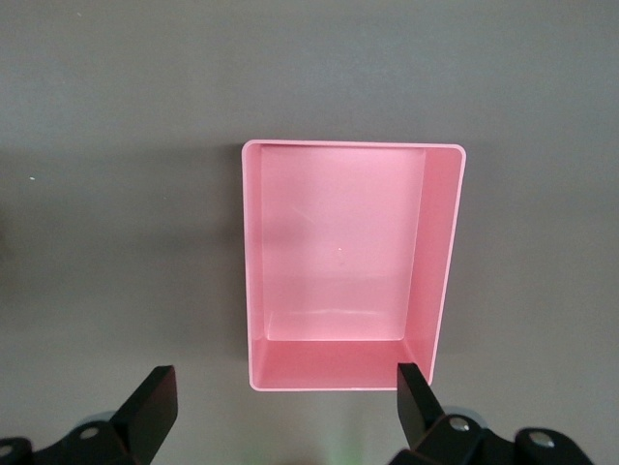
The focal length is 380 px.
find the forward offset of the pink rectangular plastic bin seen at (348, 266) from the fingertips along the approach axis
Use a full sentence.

The pink rectangular plastic bin lies ahead of the gripper tips, along the gripper axis, by 37.8 cm.

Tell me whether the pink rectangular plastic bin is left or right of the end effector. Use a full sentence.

For alignment with the pink rectangular plastic bin, the direction of travel is right.

